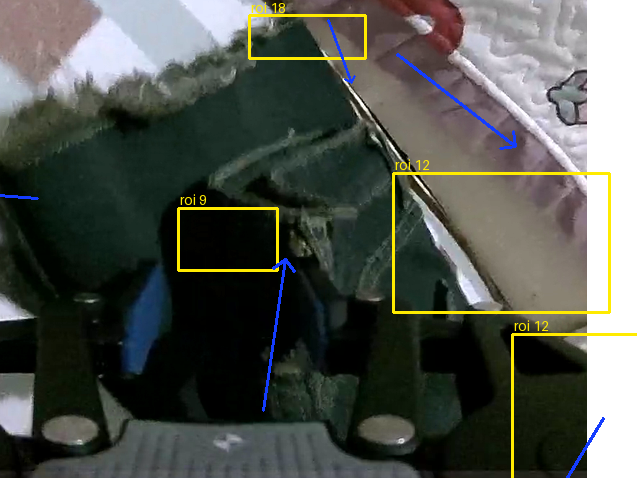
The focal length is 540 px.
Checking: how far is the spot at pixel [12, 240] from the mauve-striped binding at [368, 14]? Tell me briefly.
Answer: About 32.1 centimeters.
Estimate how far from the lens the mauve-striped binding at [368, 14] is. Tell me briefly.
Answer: The camera is 40.0 centimeters from the mauve-striped binding at [368, 14].
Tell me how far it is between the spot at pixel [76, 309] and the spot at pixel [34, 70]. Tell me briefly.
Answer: That's roughly 17.9 centimeters.
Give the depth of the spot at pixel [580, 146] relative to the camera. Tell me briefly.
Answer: Maybe 47.3 centimeters.
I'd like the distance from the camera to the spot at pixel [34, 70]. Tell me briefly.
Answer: Around 23.0 centimeters.
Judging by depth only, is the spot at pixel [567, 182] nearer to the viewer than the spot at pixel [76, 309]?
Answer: no
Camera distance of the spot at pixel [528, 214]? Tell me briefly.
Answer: Close to 54.5 centimeters.
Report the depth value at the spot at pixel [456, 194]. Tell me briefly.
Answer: I'd estimate 53.7 centimeters.
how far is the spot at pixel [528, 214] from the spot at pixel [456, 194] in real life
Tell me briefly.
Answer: Approximately 8.9 centimeters.
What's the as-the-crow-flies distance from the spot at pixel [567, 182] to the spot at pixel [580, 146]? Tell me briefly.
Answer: About 4.0 centimeters apart.
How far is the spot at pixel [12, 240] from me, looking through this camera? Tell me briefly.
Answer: 19.6 centimeters.
